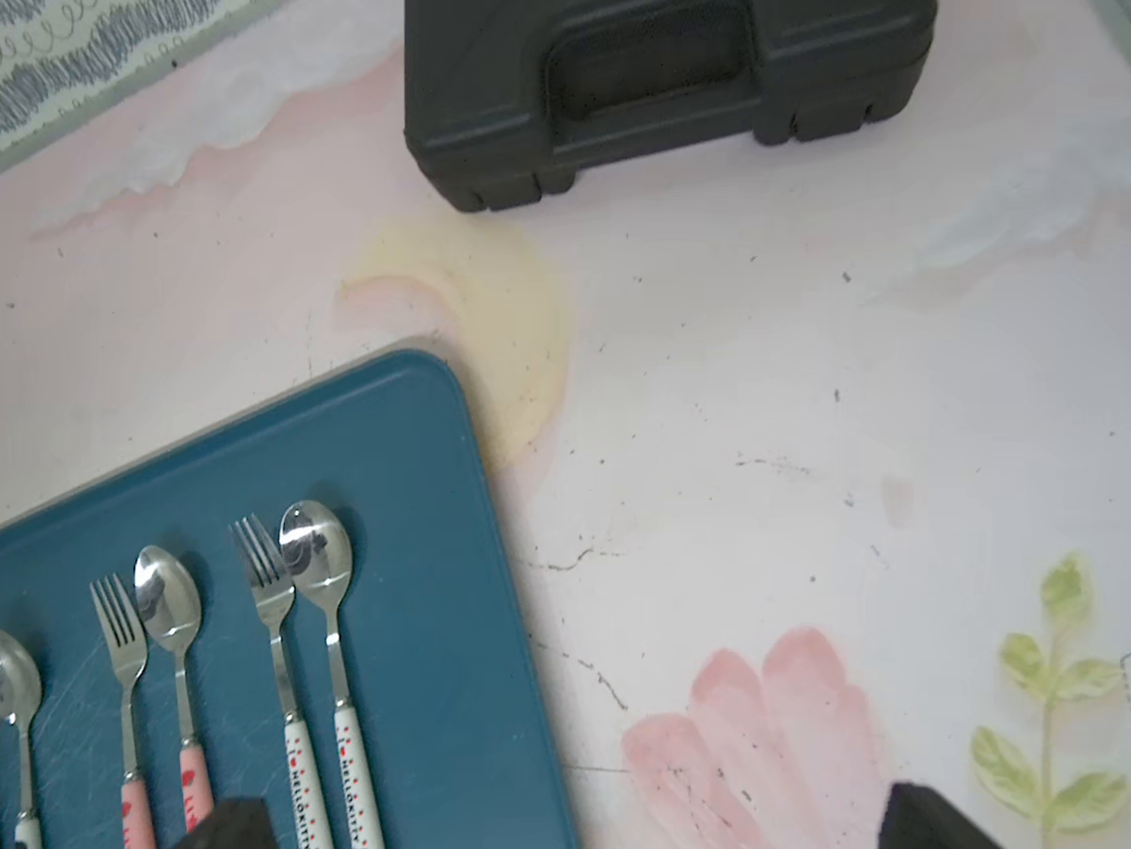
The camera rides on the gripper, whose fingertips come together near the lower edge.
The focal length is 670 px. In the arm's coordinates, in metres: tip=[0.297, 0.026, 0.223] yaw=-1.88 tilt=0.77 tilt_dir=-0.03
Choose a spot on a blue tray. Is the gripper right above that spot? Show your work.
Blue tray: pixel (369, 444)
Going straight down, the gripper lands at: (694, 710)
Error right in the image ≈ -0.164 m
Error up in the image ≈ 0.119 m
Image right, in the arm's axes = (cos(yaw), sin(yaw)) = (cos(-1.88), sin(-1.88)) = (-0.304, -0.953)
Image up, in the arm's axes = (-sin(yaw), cos(yaw)) = (0.953, -0.304)
Move = error right · image right + error up · image up = -0.164 · (-0.304, -0.953) + 0.119 · (0.953, -0.304) = (0.163, 0.120) m
New position = tip + move = (0.297, 0.026) + (0.163, 0.120) = (0.460, 0.146) m
Distance to move = √(0.163² + 0.120²) = 0.202 m
Lined up (within 0.02 m)? 0.202 ≥ 0.02, so no
